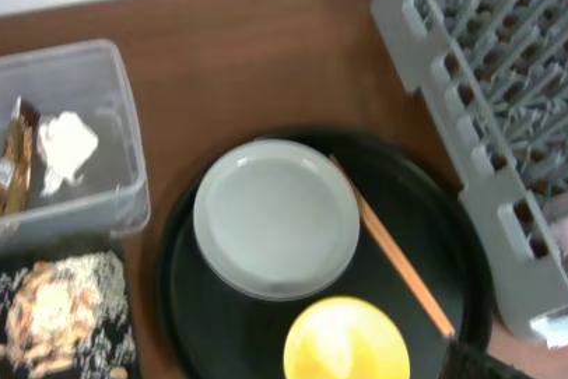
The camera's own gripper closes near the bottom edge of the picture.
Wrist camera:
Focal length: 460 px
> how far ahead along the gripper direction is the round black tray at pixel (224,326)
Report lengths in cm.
31.4
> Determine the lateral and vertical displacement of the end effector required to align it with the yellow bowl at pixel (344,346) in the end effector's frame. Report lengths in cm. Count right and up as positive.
(12.5, -26.3)
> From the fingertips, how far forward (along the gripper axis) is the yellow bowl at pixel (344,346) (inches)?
11.3
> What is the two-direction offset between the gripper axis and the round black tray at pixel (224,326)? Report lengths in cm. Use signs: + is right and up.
(0.1, -25.9)
